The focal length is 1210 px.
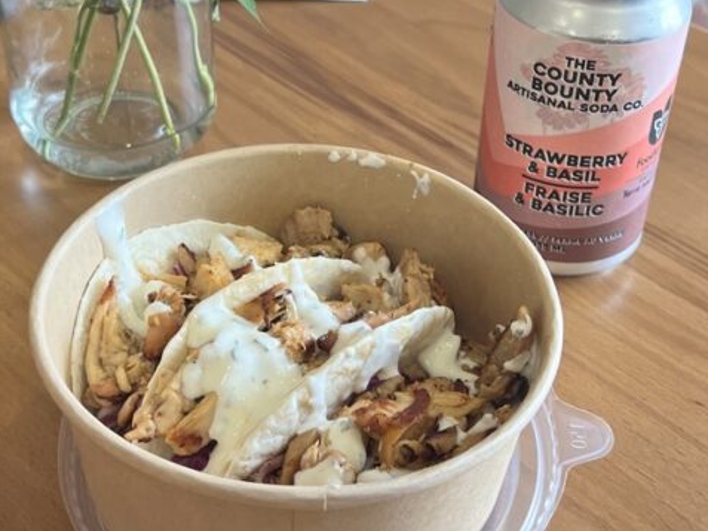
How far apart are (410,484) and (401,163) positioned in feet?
0.50

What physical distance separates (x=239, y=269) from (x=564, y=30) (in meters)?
0.15

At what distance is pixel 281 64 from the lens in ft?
2.16

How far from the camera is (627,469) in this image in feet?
1.48

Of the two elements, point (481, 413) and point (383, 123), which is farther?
point (383, 123)

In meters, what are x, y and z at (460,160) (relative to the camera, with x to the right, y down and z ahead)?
(0.05, -0.05, 0.60)

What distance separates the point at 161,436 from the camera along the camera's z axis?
15.1 inches

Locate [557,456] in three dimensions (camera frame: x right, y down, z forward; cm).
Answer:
(8, 7, 45)

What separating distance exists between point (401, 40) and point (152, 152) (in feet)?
0.59

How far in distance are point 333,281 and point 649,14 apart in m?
0.15

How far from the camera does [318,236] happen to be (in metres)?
0.47

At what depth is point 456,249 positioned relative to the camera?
45 centimetres

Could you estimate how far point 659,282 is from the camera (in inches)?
21.1

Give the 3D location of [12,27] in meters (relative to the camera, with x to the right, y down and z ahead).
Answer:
(-0.16, -0.11, 0.57)

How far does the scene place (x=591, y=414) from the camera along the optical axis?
470 mm

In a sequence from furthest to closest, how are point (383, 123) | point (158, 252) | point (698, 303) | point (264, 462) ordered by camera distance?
point (383, 123)
point (698, 303)
point (158, 252)
point (264, 462)

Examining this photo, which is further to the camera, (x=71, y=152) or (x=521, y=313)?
(x=71, y=152)

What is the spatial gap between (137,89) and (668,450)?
315mm

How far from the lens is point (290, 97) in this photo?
0.63 metres

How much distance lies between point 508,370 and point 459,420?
0.08 ft

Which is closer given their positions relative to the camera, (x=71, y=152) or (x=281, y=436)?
(x=281, y=436)

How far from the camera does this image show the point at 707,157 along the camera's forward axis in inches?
24.0

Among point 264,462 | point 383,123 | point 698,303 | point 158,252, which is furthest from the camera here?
point 383,123
